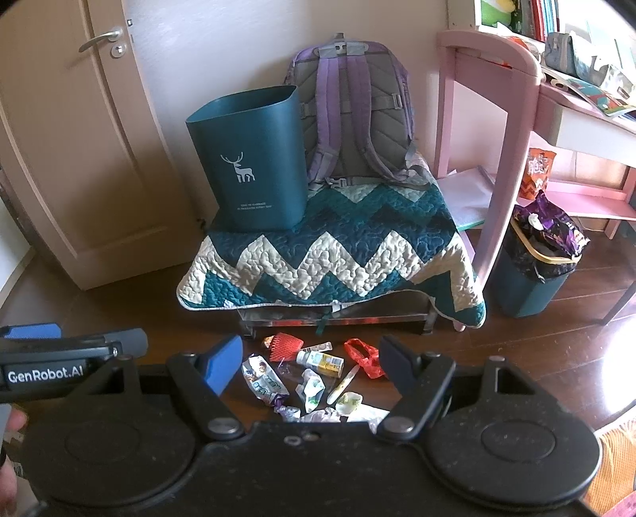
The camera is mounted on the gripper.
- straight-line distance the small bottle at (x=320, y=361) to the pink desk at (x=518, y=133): 698 millimetres
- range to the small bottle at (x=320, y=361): 769 millimetres
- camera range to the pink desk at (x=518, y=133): 375 millimetres
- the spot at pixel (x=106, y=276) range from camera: 1138 millimetres
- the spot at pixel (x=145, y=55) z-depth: 672 millimetres
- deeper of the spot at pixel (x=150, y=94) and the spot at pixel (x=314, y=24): The spot at pixel (x=150, y=94)
